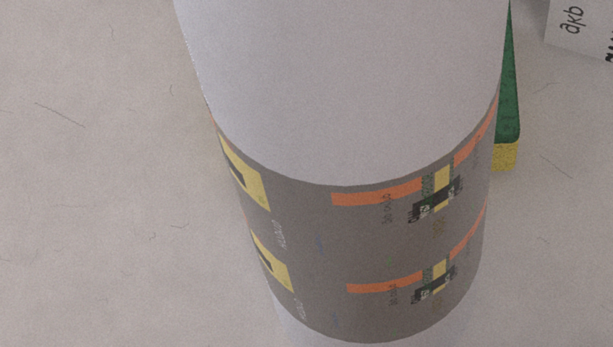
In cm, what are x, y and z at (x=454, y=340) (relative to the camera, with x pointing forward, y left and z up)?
(38.1, -5.2, -5.9)

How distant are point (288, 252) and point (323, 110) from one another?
8.5cm

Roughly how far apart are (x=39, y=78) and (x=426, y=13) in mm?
285

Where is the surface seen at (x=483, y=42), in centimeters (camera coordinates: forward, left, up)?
(22.7, -3.7, 2.8)

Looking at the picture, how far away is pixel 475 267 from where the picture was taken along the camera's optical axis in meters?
0.348

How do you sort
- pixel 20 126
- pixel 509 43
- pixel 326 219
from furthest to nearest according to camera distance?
1. pixel 20 126
2. pixel 509 43
3. pixel 326 219

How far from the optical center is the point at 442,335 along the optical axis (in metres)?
0.364

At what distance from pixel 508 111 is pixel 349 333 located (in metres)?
0.111

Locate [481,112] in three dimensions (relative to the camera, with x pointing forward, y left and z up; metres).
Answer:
(0.254, -0.041, 0.014)

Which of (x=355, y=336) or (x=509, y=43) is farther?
(x=509, y=43)

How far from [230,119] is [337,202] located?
3.4cm

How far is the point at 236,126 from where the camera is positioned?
9.74 inches

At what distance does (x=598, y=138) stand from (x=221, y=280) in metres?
0.157

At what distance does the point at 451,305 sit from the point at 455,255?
38 millimetres

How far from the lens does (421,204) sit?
0.268 meters

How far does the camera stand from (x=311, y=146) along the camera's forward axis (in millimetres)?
237

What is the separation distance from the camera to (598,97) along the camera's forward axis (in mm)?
430

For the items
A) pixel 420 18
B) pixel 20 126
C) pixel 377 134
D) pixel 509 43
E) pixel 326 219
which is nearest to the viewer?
pixel 420 18

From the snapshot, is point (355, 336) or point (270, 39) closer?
point (270, 39)

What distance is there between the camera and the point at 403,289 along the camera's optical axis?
31.2 cm

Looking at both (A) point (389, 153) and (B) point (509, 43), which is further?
(B) point (509, 43)

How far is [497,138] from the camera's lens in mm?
394

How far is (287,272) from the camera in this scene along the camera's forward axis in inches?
12.49
